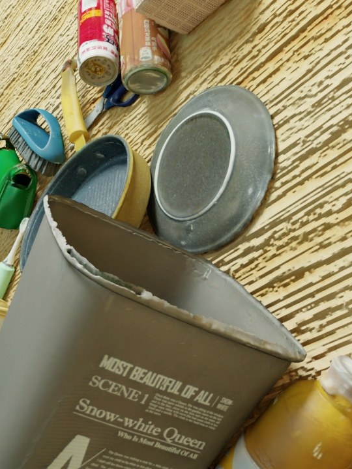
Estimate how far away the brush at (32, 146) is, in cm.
86.0
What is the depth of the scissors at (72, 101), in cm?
78.7
